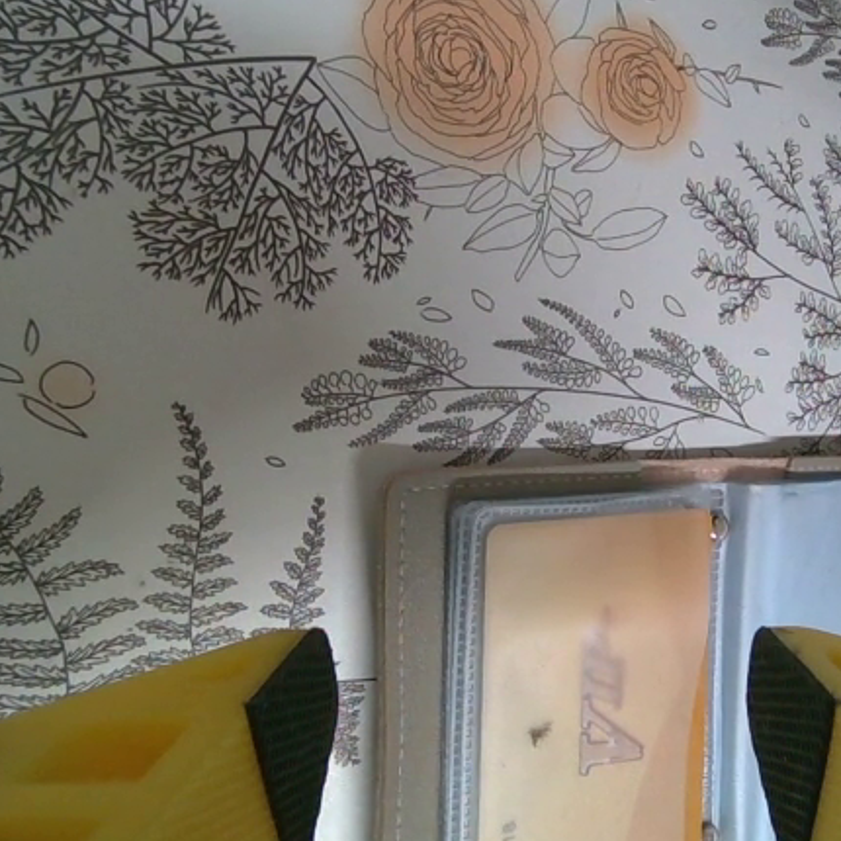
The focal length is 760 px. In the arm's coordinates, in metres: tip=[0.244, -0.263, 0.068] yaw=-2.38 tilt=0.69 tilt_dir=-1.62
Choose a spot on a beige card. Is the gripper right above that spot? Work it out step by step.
Beige card: pixel (595, 599)
Going straight down, the gripper lands at: (402, 581)
Gap right in the image ≈ 0.038 m
Gap up in the image ≈ -0.008 m
Image right, in the arm's axes = (cos(yaw), sin(yaw)) = (cos(-2.38), sin(-2.38)) = (-0.724, -0.690)
Image up, in the arm's axes = (-sin(yaw), cos(yaw)) = (0.690, -0.724)
Move = gap right × image right + gap up × image up = 0.038 × (-0.724, -0.690) + (-0.008) × (0.690, -0.724) = (-0.033, -0.020) m
Goal = tip + move = (0.244, -0.263) + (-0.033, -0.020) = (0.211, -0.283) m
Distance to move = √((-0.033)² + (-0.020)²) = 0.039 m
Lined up (within 0.02 m)? 0.039 ≥ 0.02, so no
